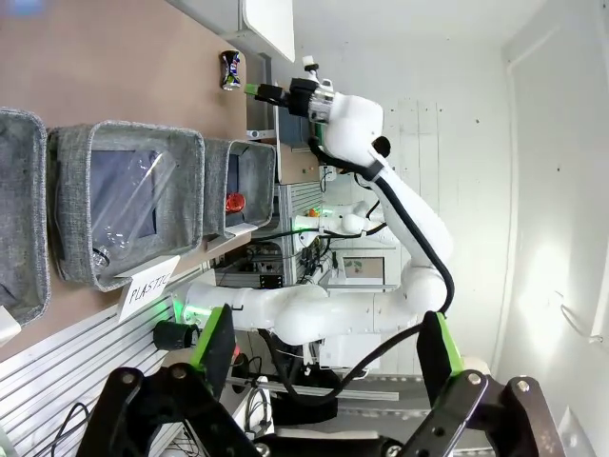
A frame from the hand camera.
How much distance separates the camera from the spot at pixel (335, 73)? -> About 349.8 cm
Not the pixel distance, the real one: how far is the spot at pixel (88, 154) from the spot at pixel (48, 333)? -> About 25.8 cm
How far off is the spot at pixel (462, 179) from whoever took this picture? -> About 334.1 cm
